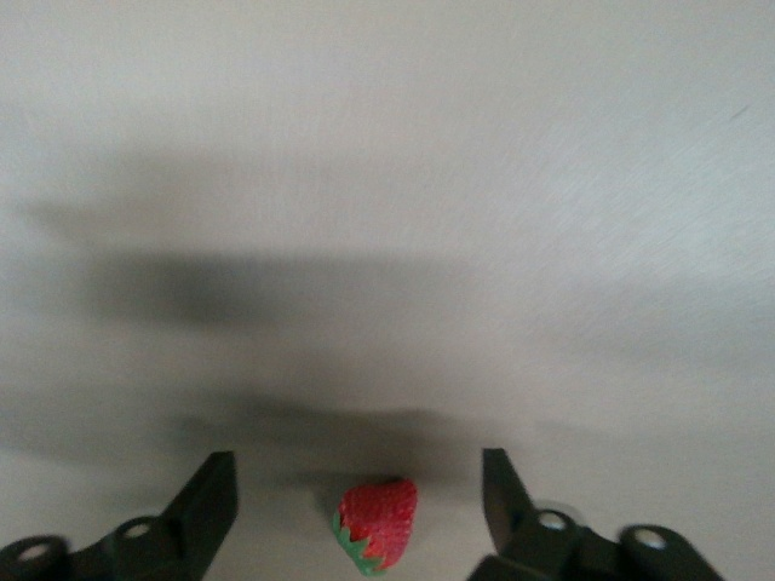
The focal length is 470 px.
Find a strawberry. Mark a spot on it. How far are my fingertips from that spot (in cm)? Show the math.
Where the fingertips would meet: pixel (359, 462), depth ≈ 16.4 cm
Strawberry: pixel (375, 515), depth ≈ 17.6 cm
Forward = object depth - fingertip depth = 17.6 - 16.4 = 1.2 cm
Right of the fingertips ≈ 0.5 cm
Down from the fingertips ≈ 2.4 cm
Distance = √(forward² + right² + down²) = √(1.2² + 0.5² + 2.4²) = 2.7 cm
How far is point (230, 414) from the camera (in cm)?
20.5
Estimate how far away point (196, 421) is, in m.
0.207
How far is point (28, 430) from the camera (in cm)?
21.9
